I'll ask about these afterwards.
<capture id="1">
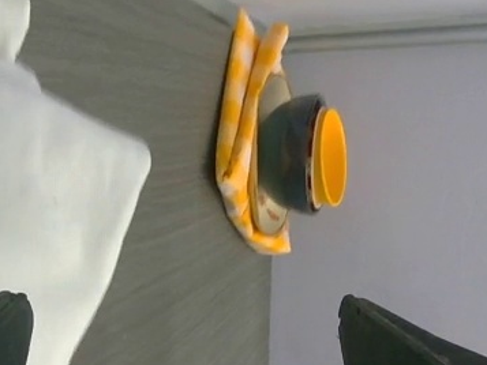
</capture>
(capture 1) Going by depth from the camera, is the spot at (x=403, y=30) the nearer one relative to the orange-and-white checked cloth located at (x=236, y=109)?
no
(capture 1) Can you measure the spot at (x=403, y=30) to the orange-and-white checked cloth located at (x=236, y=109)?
around 12 inches
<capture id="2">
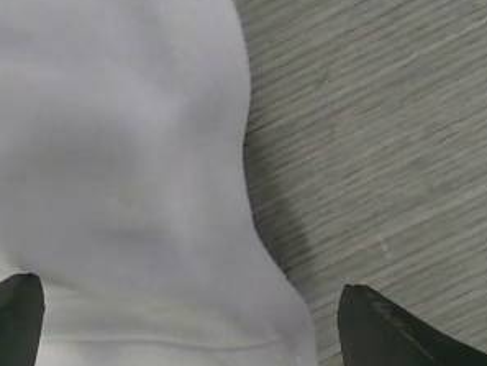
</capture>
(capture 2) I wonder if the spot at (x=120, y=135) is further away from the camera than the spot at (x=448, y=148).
no
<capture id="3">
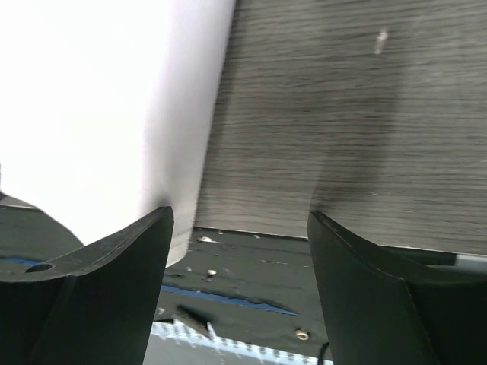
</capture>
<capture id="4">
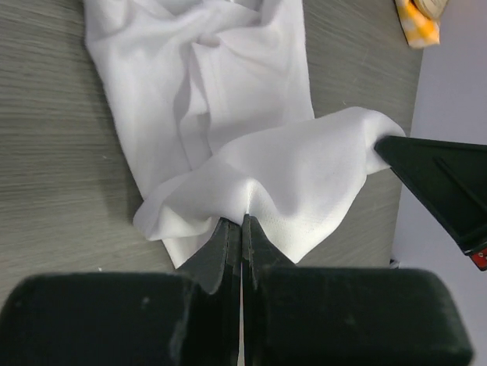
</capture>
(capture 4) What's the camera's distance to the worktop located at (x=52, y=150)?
around 7 inches
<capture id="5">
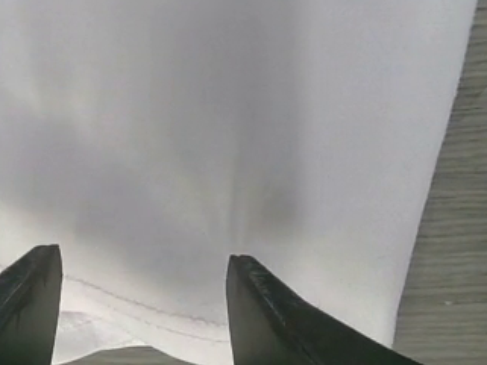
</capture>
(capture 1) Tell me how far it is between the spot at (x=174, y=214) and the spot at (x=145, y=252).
around 2 inches
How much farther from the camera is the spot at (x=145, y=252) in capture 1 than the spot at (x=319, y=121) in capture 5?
10 inches
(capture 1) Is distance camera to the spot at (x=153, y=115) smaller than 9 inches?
no
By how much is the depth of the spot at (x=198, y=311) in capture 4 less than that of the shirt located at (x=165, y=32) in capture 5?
4 inches
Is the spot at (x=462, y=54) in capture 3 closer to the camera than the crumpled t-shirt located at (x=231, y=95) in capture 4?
yes
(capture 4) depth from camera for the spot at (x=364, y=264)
around 21 inches
